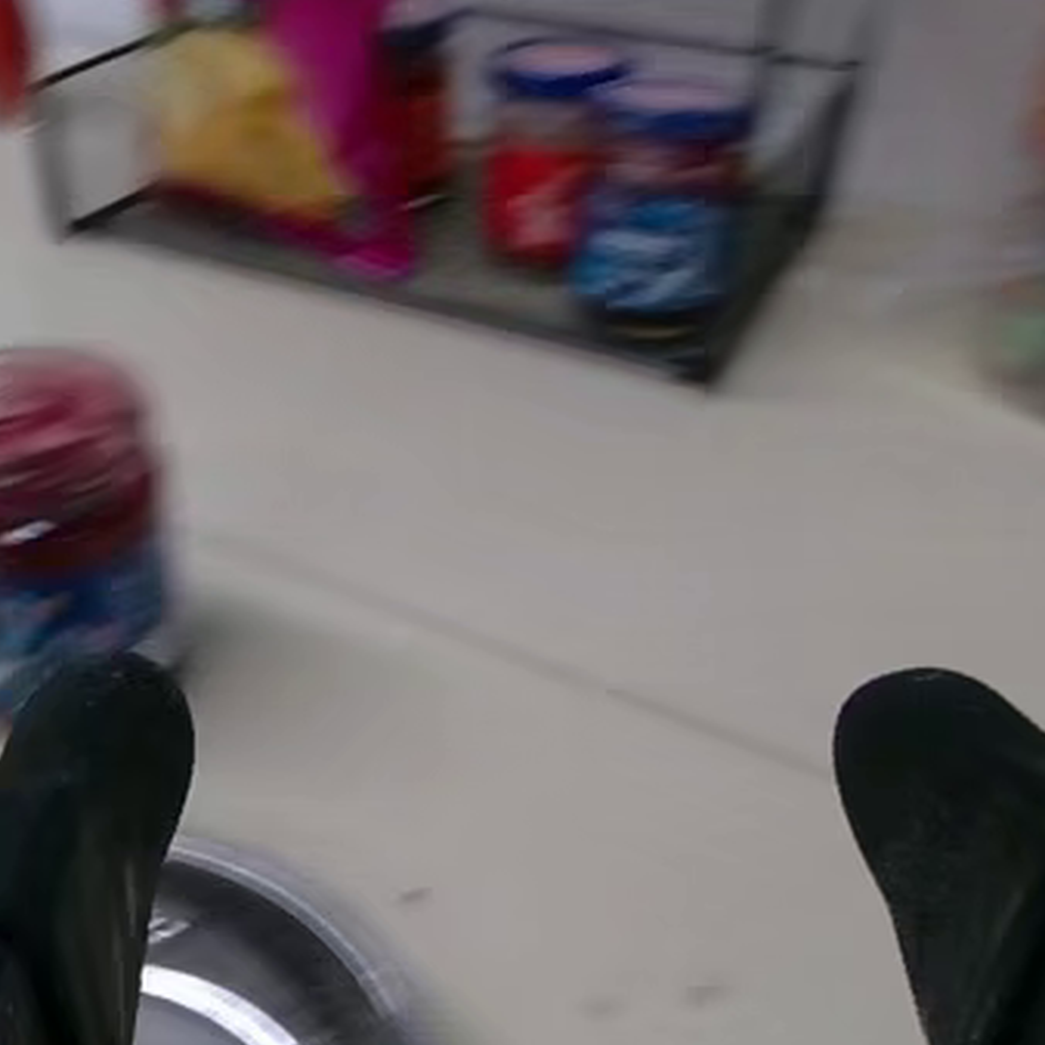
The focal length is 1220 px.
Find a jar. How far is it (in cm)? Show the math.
Position in the image: (548, 75)
Edges: (500, 256), (568, 37)
Span in the image = sqrt((568 - 500)**2 + (256 - 37)**2) = 229 px
True span ~ 8.6 cm
Distance from the camera = focal length * true span / span in the image = 1220 * 8.6 / 229 = 45.8 cm
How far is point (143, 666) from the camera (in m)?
0.103
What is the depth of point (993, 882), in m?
0.079
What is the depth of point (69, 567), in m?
0.265
